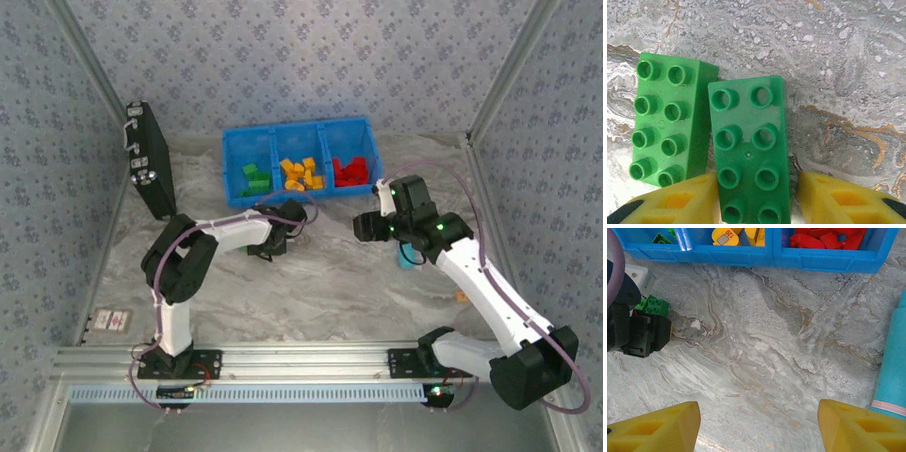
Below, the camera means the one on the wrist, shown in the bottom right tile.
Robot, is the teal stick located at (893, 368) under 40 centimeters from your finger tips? Yes.
